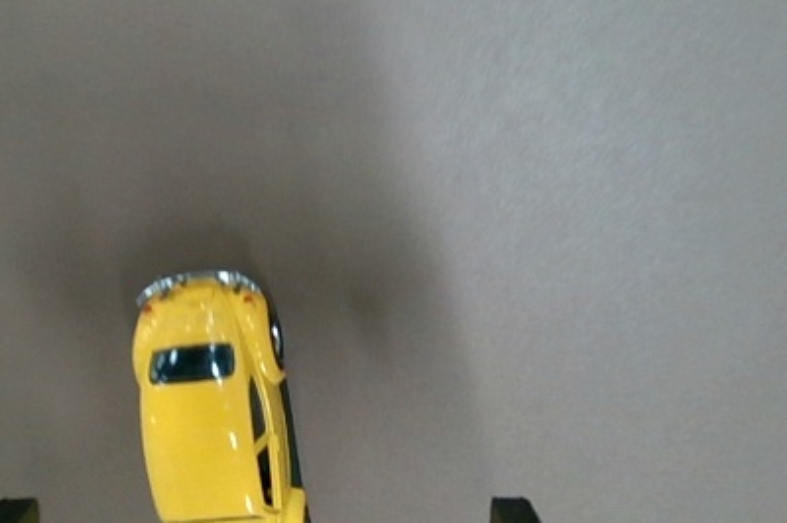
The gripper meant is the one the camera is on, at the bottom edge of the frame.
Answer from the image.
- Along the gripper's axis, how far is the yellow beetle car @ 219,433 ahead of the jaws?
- Something like 0.059 m.
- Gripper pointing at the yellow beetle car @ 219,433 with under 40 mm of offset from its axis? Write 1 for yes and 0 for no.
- 1
